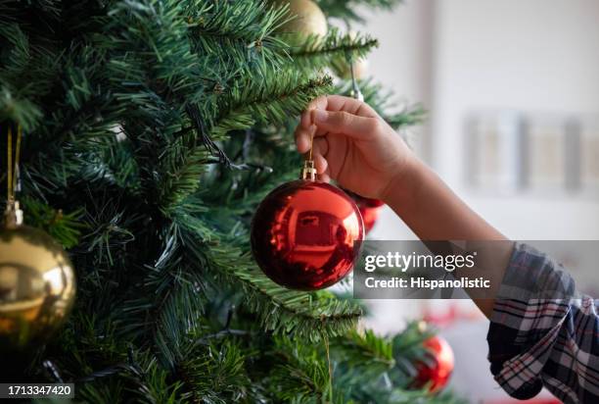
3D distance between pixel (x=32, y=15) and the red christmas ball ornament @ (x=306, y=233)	11.9 inches
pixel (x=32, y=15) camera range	33.5 inches
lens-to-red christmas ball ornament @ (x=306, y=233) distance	31.3 inches
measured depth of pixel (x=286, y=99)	31.8 inches
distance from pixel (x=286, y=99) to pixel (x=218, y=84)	2.2 inches
